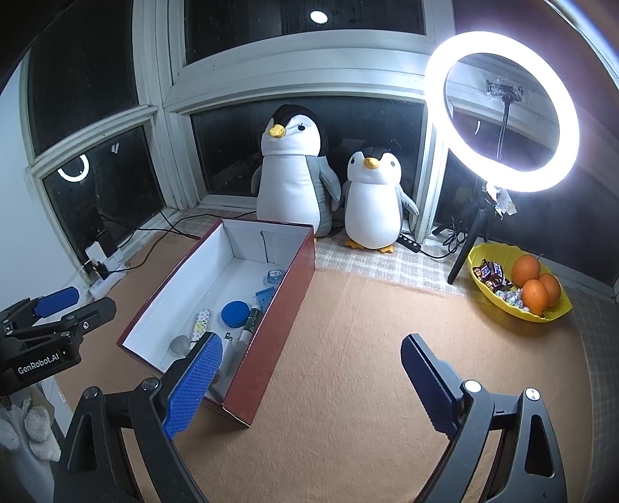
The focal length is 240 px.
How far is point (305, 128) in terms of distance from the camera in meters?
0.404

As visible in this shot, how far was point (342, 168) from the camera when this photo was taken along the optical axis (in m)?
0.532

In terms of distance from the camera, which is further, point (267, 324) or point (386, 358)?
point (386, 358)

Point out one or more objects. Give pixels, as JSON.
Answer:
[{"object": "ring light", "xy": [503, 112]}]

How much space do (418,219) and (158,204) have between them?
783 millimetres

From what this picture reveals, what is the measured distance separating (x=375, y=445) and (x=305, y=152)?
0.495 meters

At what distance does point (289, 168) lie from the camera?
0.437m

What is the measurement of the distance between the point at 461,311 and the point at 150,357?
1.756 ft

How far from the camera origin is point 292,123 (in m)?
0.399

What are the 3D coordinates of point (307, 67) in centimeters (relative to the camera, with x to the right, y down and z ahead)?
(-0.6, -39.0, 34.1)

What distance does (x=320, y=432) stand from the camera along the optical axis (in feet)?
0.814

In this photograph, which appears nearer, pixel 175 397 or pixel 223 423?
pixel 175 397

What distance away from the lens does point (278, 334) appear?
312 mm

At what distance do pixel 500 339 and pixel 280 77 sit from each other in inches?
25.80

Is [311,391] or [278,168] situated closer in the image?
[311,391]

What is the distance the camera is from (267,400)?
0.284 m

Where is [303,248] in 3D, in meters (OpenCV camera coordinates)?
(-0.011, -0.031, 0.361)

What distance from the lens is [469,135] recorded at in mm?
354
